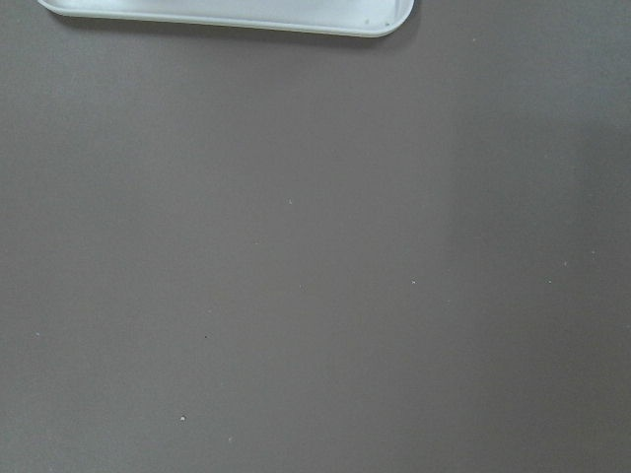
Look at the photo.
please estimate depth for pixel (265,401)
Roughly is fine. around 0.34 metres
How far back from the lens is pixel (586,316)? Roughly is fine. around 0.36 metres
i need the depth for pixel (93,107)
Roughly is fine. around 0.36 metres
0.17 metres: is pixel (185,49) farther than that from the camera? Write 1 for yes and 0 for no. 1
